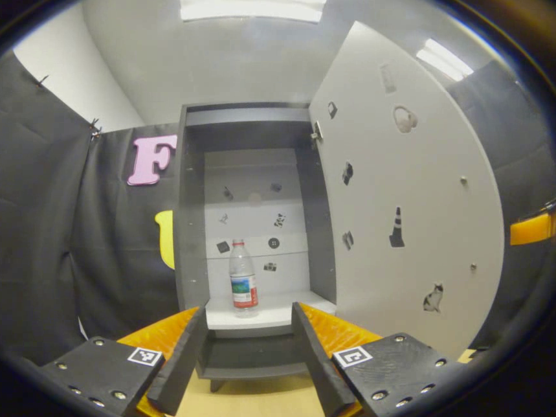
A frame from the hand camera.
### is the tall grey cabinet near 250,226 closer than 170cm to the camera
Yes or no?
yes

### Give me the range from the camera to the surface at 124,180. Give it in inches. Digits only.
33.9

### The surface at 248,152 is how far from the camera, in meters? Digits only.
0.815

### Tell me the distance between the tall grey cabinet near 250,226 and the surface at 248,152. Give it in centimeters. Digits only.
34.7

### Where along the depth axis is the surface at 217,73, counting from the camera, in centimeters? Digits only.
172.4

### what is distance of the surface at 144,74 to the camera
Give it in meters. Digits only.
1.450

